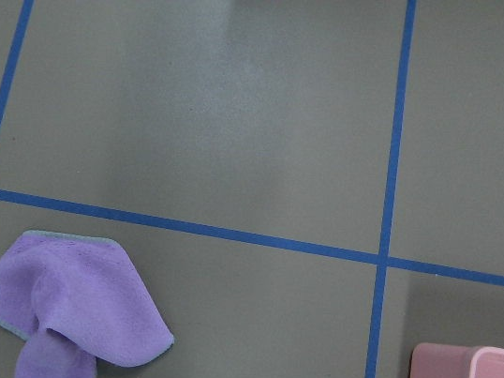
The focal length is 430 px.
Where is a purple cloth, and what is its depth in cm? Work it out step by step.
Position in the image: (70, 293)
Edge pixels: (20, 353), (130, 262)
Apparent span = sqrt((130 - 20)**2 + (353 - 262)**2) = 143 px
Physical span ~ 12.0 cm
Distance = focal length * physical span / apparent span = 430 * 12.0 / 143 = 36.1 cm
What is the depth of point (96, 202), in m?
0.422
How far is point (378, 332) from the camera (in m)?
0.423
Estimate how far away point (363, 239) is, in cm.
43.5
